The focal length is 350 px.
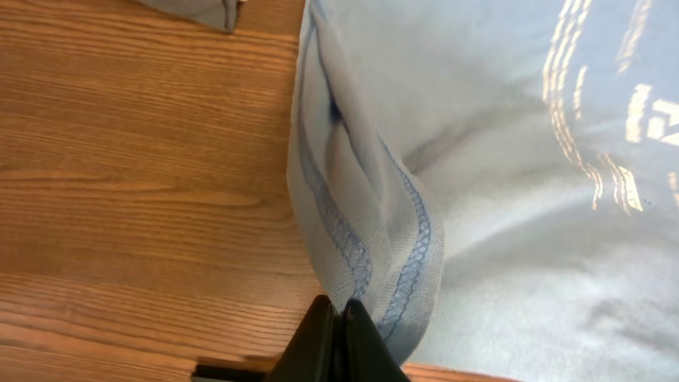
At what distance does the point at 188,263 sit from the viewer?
1.223ft

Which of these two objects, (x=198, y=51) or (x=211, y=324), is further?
(x=211, y=324)

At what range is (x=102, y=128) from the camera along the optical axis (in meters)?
0.348

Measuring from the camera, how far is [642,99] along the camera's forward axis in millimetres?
331

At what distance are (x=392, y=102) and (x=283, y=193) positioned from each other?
0.142 meters

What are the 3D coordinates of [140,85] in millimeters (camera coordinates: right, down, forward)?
(-199, -106, 339)

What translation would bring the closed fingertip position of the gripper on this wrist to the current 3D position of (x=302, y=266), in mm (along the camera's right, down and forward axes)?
(-40, 47, 275)

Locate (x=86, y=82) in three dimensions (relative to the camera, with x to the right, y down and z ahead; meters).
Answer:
(-0.253, -0.109, 0.340)

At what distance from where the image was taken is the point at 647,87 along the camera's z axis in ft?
1.079

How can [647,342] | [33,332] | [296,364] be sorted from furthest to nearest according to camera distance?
[33,332]
[647,342]
[296,364]

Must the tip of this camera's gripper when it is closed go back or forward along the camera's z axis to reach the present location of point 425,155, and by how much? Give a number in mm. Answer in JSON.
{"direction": "forward", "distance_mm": 247}

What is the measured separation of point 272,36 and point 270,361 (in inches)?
13.72

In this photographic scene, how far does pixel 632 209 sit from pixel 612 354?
0.160 metres

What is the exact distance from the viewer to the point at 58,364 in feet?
1.304

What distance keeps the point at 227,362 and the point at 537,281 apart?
352mm

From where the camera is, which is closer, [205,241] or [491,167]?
[491,167]

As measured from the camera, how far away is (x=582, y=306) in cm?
36.2

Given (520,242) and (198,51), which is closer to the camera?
(198,51)

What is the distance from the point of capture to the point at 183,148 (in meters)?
0.350

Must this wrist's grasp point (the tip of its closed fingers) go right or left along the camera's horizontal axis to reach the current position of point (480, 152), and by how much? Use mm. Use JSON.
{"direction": "right", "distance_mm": 138}

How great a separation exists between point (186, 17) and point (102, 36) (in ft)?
0.317

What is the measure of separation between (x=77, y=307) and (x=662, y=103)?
647mm

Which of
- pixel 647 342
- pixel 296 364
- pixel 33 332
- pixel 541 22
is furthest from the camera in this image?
pixel 33 332

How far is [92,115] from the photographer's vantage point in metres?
0.345

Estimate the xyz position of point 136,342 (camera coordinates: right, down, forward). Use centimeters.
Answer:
(-23.4, 17.2, 39.1)

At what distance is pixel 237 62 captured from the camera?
33.4cm

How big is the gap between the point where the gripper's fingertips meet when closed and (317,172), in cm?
24.7
